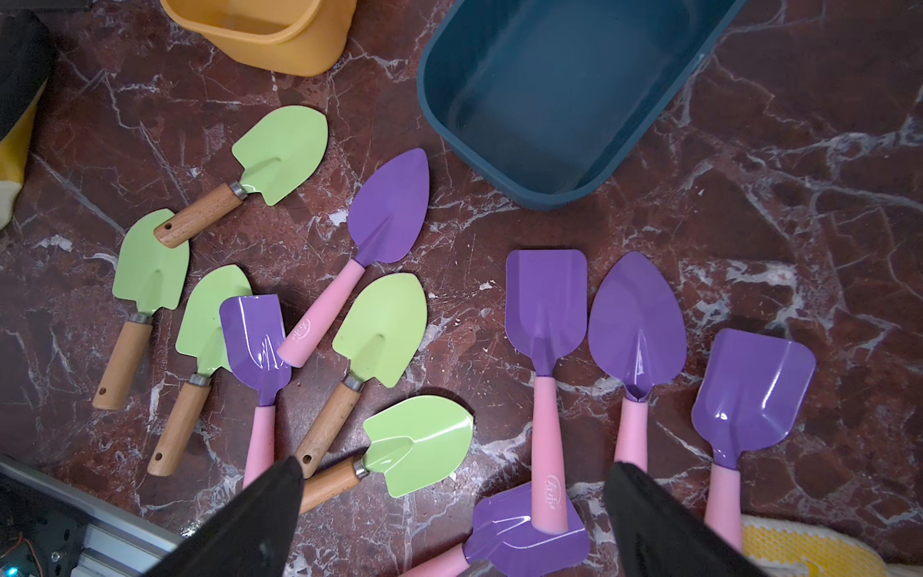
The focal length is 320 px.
nearest to gripper (the small purple plastic shovel located at (761, 369) | the green shovel located at (200, 341)): the small purple plastic shovel
